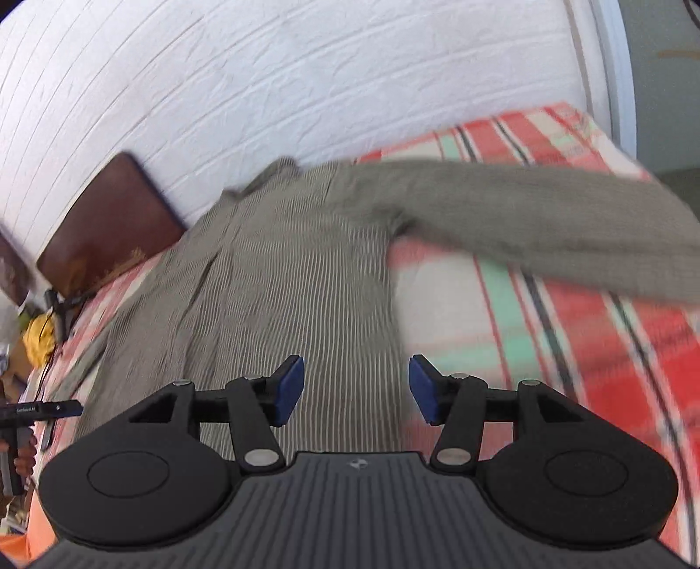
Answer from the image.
Q1. Give the range difference of the spot at (83, 264) relative to the spot at (305, 518). (Unit: centimeters) Roughly is fine.
A1. 69

Q2. i need the depth for the spot at (215, 153)
(Unit: centimeters) Roughly is fine.
A2. 51

Q3. Is the spot at (170, 159) or is the spot at (459, 151) the farther one from the camera?
A3. spot at (170, 159)

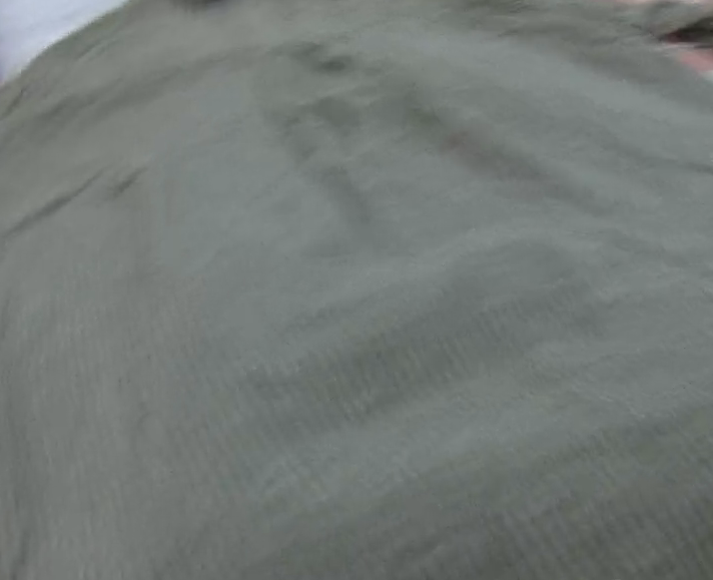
Q4. Give the range difference of the spot at (233, 71) relative to the spot at (368, 171). (Unit: centimeters) Roughly is fine.
A4. 12

Q5. i need the depth for the spot at (100, 486)
(Unit: centimeters) Roughly is fine.
A5. 21

Q6. Is the spot at (446, 65) or is the spot at (1, 448) the farther one from the camera?
A6. spot at (446, 65)

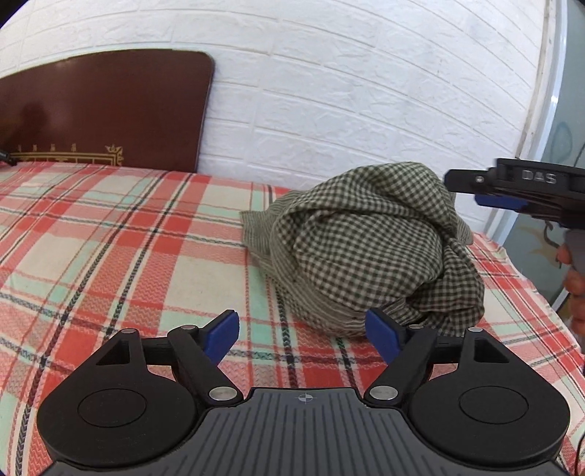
Q7. Give the range difference of the spot at (87, 263) relative to the spot at (323, 273). (Unit: centimeters) Roughly is fine.
A7. 3

Q8. i need the depth for the spot at (380, 422)
(Unit: centimeters) Roughly is fine.
A8. 5

Q9. Is the spot at (338, 229) or is the spot at (294, 16) the farther one from the camera?
A9. spot at (294, 16)

